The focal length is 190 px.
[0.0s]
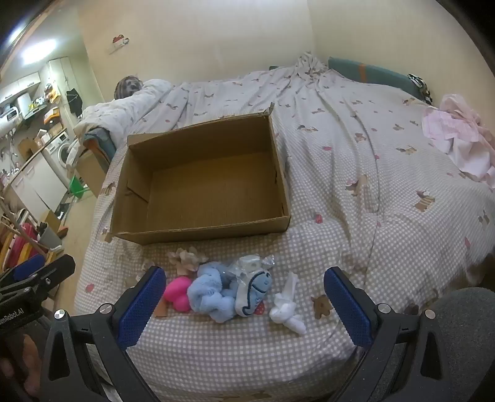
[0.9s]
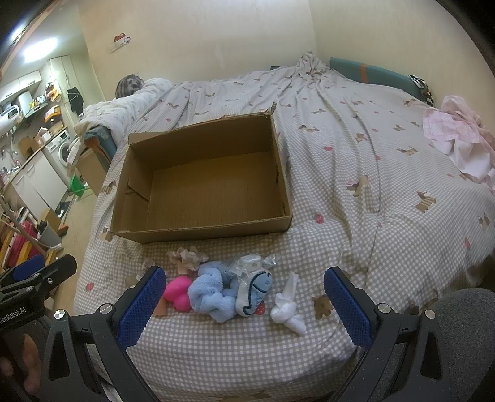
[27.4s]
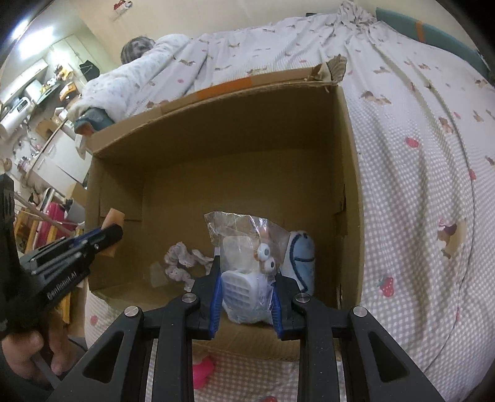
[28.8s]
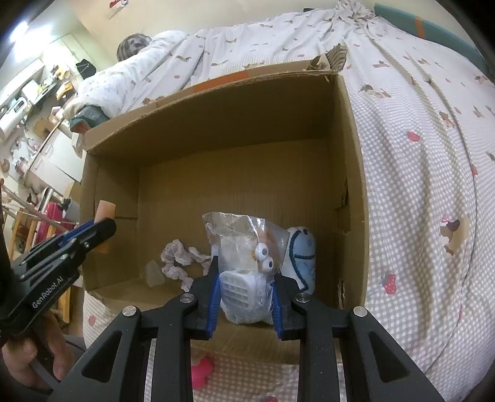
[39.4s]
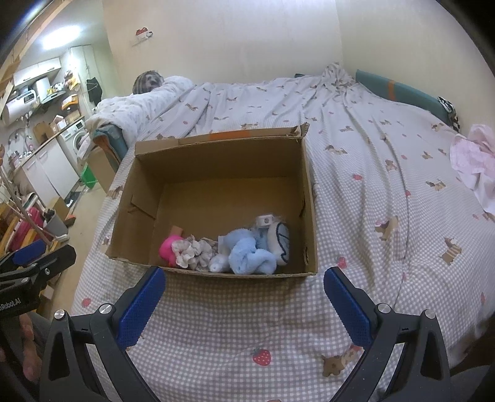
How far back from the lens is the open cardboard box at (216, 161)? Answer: 30.7 cm.
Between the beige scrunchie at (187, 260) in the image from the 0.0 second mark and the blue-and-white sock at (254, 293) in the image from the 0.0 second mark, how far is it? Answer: It's about 10.3 cm.
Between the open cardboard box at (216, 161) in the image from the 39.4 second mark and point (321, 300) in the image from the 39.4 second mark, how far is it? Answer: Estimated: 26.3 cm.
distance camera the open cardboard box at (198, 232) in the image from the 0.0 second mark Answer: The open cardboard box at (198, 232) in the image from the 0.0 second mark sits about 25.5 cm away.
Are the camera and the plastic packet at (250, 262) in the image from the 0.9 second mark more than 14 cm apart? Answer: Yes.
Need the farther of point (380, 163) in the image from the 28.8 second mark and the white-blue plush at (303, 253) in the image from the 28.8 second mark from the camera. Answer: point (380, 163) in the image from the 28.8 second mark
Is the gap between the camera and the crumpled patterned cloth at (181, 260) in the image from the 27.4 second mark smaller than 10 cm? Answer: No.
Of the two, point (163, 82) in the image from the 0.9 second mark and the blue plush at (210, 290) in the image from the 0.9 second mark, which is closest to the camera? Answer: The blue plush at (210, 290) in the image from the 0.9 second mark is nearer.
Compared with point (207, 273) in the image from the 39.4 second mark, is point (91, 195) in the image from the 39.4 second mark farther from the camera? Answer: Yes.
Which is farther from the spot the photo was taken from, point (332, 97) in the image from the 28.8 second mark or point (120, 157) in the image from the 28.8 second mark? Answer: Point (120, 157) in the image from the 28.8 second mark is further away.
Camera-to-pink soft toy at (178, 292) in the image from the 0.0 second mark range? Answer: Maybe 23.4 cm.
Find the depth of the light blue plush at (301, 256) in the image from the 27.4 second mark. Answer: It's 15.2 cm away.
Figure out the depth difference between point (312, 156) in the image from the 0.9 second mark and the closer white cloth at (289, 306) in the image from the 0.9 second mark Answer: The gap is 20.2 cm.
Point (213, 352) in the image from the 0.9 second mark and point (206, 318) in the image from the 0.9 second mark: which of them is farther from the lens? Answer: That would be point (206, 318) in the image from the 0.9 second mark.
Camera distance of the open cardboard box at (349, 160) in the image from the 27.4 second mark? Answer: The open cardboard box at (349, 160) in the image from the 27.4 second mark sits about 9.9 cm away.
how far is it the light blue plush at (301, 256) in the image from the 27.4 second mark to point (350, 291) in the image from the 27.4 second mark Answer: 5.7 cm or so.
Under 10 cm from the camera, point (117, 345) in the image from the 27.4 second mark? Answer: Yes.
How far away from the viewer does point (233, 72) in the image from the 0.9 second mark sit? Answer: 137.9 cm.
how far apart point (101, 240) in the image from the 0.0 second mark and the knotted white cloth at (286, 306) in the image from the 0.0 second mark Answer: Around 42.2 cm.
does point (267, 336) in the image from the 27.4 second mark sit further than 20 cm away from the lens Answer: No.
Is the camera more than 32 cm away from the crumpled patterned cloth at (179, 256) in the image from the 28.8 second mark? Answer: No.
